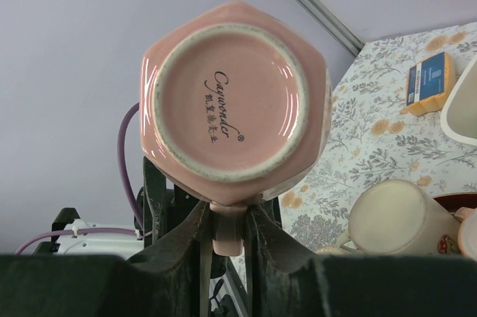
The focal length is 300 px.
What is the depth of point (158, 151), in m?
0.096
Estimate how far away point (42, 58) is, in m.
0.666
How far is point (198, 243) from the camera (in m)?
0.087
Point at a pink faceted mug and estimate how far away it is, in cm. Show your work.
Pixel: (236, 105)
Edge pixels: (171, 179), (293, 32)
Apparent span = √((293 - 171)² + (179 - 32)²) = 191 px
Real span ≈ 6.2 cm
Distance = focal length · real span / apparent span = 300 · 6.2 / 191 = 9.7 cm
